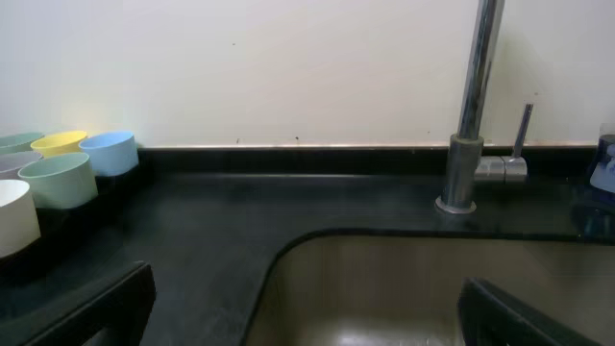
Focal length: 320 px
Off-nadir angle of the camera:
63 degrees
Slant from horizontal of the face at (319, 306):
58 degrees
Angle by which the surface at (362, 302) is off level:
60 degrees
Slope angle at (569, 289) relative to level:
41 degrees
